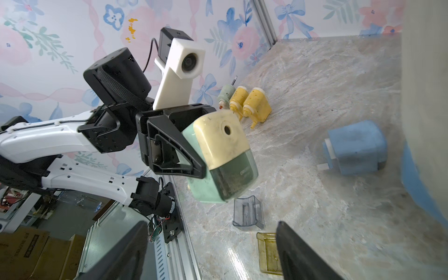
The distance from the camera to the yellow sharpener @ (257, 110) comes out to 0.466 m.
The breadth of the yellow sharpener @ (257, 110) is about 0.084 m.
